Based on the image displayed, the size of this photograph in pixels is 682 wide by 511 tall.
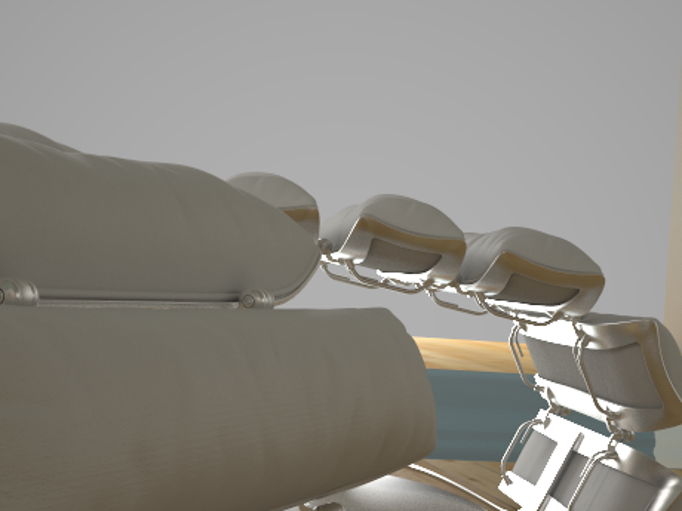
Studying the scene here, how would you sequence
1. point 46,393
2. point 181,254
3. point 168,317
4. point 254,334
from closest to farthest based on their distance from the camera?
1. point 46,393
2. point 168,317
3. point 254,334
4. point 181,254

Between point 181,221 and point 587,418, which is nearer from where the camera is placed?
point 181,221

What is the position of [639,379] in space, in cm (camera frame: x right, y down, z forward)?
(34, 14, 148)

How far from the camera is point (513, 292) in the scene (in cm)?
151

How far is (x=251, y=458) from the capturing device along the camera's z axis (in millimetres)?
690

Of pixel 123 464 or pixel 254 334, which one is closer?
pixel 123 464

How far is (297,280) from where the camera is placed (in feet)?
3.38

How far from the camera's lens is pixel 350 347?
0.85 meters

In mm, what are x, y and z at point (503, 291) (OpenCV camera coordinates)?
(188, 41, 1522)

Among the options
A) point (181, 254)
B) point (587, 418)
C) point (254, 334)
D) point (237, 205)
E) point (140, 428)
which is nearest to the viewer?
point (140, 428)

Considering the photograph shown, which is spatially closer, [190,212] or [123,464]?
[123,464]

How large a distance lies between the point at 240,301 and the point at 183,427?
0.31 meters

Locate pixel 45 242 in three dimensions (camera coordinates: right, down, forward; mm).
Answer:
(-162, -7, 721)

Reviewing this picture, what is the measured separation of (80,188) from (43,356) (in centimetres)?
22

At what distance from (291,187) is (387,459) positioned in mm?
570

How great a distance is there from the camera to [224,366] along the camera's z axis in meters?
0.68

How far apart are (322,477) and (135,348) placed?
23 cm

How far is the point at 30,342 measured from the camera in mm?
559

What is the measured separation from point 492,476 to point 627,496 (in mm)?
757

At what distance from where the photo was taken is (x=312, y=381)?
78 cm

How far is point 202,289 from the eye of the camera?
89 cm

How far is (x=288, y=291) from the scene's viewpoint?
1014mm

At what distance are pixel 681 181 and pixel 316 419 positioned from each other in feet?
24.7
